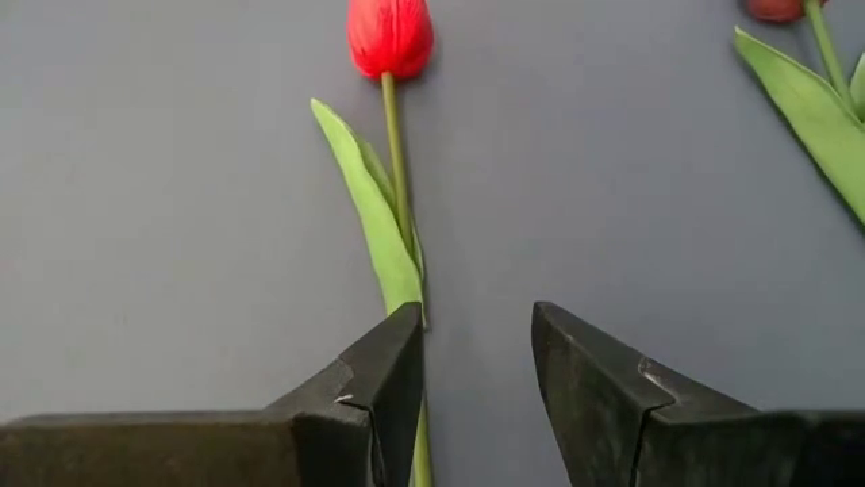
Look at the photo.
i need the depth for the slender stem at (x=398, y=164)
Options: 93 millimetres | 163 millimetres | 288 millimetres
163 millimetres
How should I move — left/right, up/down — so the gripper aims at the leaf at (x=827, y=127)?
Options: right: 132 millimetres, then down: 42 millimetres | left: 132 millimetres, then down: 42 millimetres | left: 132 millimetres, then up: 42 millimetres | right: 132 millimetres, then up: 42 millimetres
right: 132 millimetres, then up: 42 millimetres
Tell me the sideways distance I'd have to cover to line up with the green stem at (x=827, y=41).
Options: left: 145 millimetres | right: 145 millimetres
right: 145 millimetres
Say the move that gets the fingers lined up with the slender stem at (x=398, y=164).
Options: left: 25 millimetres, then up: 29 millimetres | right: 25 millimetres, then up: 29 millimetres | right: 25 millimetres, then down: 29 millimetres | left: 25 millimetres, then down: 29 millimetres
left: 25 millimetres, then up: 29 millimetres
Approach-axis distance from fingertips to the green stem at (x=827, y=41), please.
Options: 152 millimetres | 94 millimetres | 58 millimetres
94 millimetres
As seen by the hand camera, should the hand move up or down to line up on the green stem at (x=827, y=41)?
Options: down | up
up
